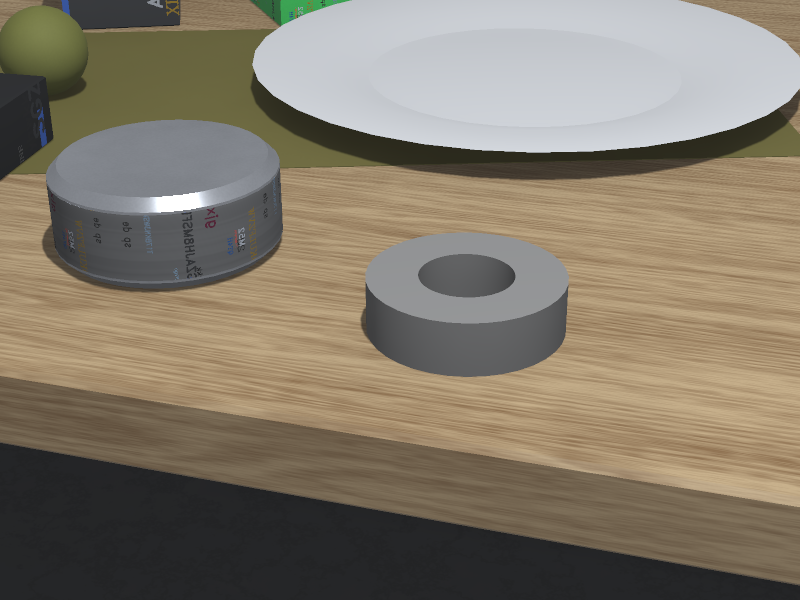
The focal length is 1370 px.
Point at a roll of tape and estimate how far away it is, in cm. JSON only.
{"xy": [466, 323], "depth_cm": 41.9}
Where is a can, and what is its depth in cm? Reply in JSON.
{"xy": [165, 203], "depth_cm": 46.7}
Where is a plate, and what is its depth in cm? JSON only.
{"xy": [529, 71], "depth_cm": 68.3}
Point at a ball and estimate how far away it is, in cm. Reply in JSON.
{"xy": [44, 47], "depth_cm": 64.0}
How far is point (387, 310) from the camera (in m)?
0.431
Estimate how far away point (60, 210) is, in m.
0.482
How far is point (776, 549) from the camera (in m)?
0.378
